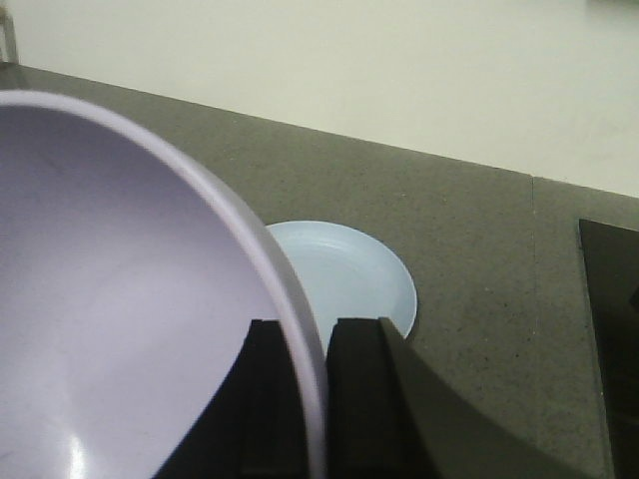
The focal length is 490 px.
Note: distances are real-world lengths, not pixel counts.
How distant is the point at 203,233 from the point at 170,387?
2.07 inches

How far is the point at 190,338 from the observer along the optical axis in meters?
0.150

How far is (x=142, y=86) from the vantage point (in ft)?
3.179

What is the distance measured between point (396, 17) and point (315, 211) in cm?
32.2

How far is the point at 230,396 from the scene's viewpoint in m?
0.085

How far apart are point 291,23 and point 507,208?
1.471 ft

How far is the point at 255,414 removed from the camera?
0.266 feet

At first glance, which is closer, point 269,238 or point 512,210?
point 269,238

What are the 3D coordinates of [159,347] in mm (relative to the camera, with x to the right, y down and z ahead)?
(-49, 38, 153)

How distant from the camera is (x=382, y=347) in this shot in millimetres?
102

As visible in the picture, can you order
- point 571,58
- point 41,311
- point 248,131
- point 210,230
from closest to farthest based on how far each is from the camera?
point 210,230
point 41,311
point 571,58
point 248,131

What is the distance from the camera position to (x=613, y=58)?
2.235 feet

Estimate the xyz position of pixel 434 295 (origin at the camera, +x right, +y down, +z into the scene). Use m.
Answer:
(0.134, 0.081, 0.574)

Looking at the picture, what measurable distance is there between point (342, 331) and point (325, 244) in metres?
0.495

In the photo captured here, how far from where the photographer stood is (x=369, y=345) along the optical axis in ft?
0.340

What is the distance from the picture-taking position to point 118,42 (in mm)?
933

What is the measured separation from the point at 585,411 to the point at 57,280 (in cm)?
48.0

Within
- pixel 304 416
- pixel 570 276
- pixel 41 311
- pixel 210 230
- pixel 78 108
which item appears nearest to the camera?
pixel 304 416

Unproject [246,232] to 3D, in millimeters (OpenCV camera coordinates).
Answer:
(-14, 1, 95)

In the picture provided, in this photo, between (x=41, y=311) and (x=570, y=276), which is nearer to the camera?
(x=41, y=311)

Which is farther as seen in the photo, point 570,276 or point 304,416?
point 570,276

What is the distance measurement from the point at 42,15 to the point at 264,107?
0.472 m

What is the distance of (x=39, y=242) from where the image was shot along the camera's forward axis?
147 mm
